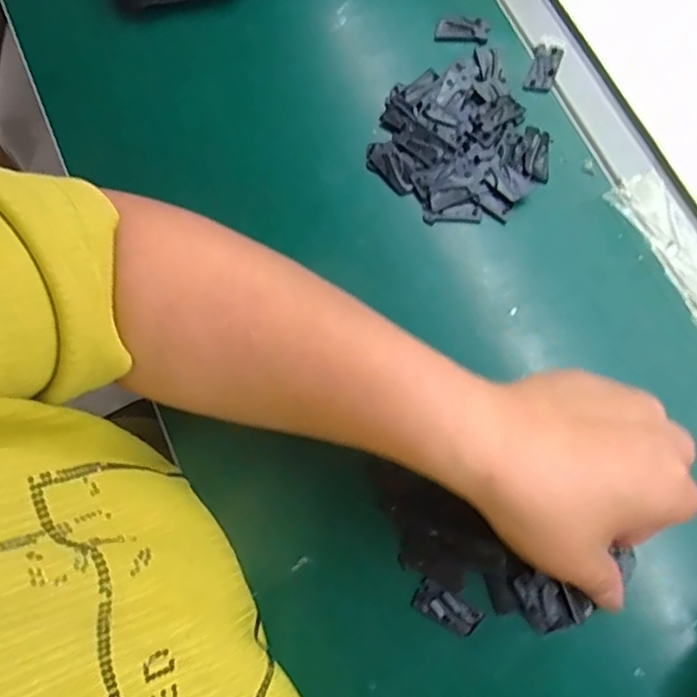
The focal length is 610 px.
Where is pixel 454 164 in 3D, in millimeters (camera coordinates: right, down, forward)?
(64, -111, 367)

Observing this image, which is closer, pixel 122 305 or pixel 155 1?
pixel 122 305

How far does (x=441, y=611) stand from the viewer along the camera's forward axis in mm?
314

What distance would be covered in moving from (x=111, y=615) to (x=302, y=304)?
13.6 cm

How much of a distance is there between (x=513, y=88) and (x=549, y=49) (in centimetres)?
3.7

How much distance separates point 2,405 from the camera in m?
0.215

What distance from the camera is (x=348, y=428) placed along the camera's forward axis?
26.2cm

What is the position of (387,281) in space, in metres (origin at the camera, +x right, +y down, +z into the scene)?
(0.024, -0.041, 0.372)

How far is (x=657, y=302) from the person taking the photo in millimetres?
349

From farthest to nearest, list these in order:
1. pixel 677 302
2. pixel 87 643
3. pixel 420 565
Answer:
1. pixel 677 302
2. pixel 420 565
3. pixel 87 643

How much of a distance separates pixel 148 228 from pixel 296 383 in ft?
0.301

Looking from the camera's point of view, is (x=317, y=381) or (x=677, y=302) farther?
(x=677, y=302)

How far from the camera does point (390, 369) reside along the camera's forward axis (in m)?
0.255

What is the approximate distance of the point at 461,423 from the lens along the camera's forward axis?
0.249 m

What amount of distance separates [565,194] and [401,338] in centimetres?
17.2

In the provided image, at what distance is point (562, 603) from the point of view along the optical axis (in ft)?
1.017

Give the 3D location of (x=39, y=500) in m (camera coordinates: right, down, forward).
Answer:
(-0.098, 0.048, 0.193)

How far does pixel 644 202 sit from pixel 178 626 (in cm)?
33.6

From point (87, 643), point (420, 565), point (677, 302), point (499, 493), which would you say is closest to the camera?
point (87, 643)

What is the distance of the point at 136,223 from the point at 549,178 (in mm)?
243

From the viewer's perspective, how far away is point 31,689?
0.169 metres

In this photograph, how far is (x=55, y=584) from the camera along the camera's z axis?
173 millimetres
